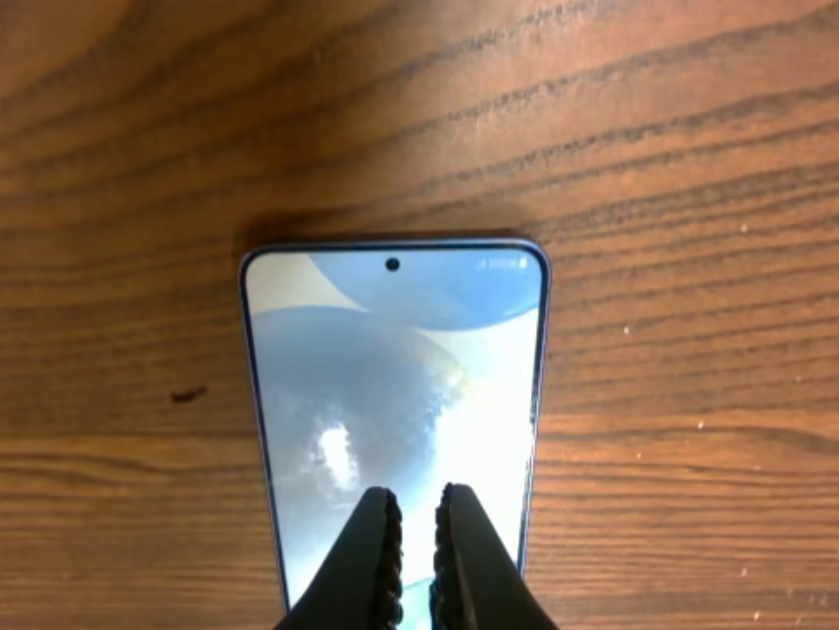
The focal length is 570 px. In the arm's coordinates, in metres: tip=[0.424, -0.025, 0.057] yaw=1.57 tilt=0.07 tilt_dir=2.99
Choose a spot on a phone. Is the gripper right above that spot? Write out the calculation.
Phone: at (395, 324)
Going straight down, the gripper lands at: (394, 371)
Offset right in the image: about 0.000 m
Offset up in the image: about 0.012 m
Image right, in the arm's axes = (cos(yaw), sin(yaw)) = (cos(1.57), sin(1.57)) = (0.001, 1.000)
Image up, in the arm's axes = (-sin(yaw), cos(yaw)) = (-1.000, 0.001)
Move = offset right * image right + offset up * image up = 0.000 * (0.001, 1.000) + 0.012 * (-1.000, 0.001) = (-0.012, 0.000) m
Target = tip + move = (0.424, -0.025) + (-0.012, 0.000) = (0.412, -0.025) m
Distance to move = sqrt((-0.012)^2 + 0.000^2) = 0.012 m
Lined up (within 0.02 m)? 0.012 < 0.02, so yes
